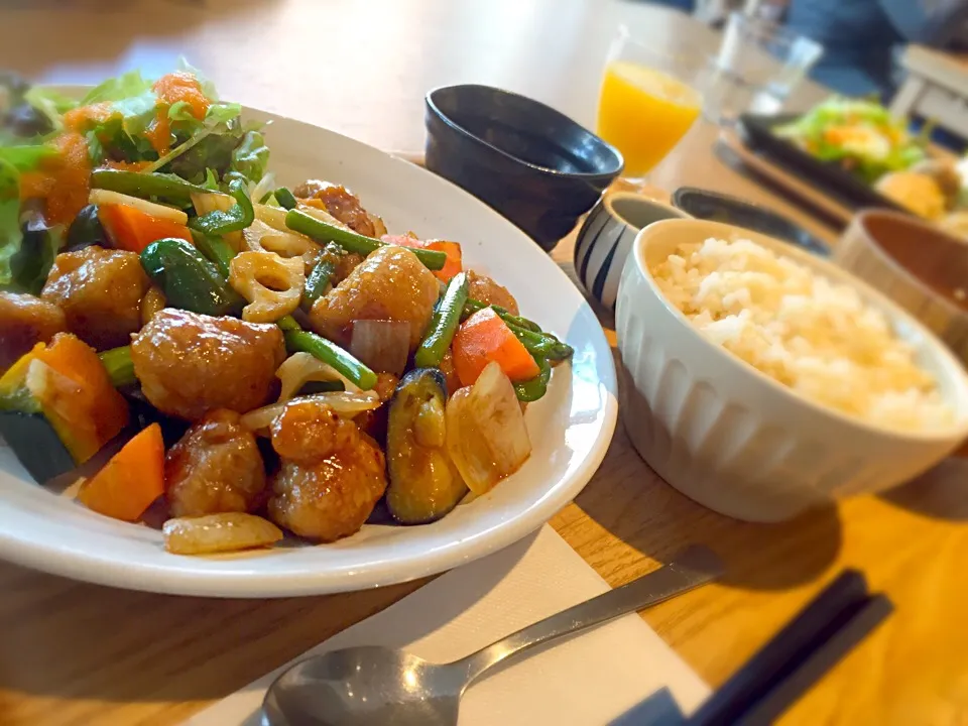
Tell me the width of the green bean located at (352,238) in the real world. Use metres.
0.008 metres
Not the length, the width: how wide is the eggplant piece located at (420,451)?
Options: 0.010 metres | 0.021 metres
0.021 metres
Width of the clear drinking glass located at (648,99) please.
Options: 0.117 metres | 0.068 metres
0.068 metres
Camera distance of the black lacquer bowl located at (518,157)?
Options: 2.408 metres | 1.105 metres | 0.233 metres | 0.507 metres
0.507 metres
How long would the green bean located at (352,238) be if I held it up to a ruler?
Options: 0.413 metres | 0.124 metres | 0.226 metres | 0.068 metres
0.068 metres
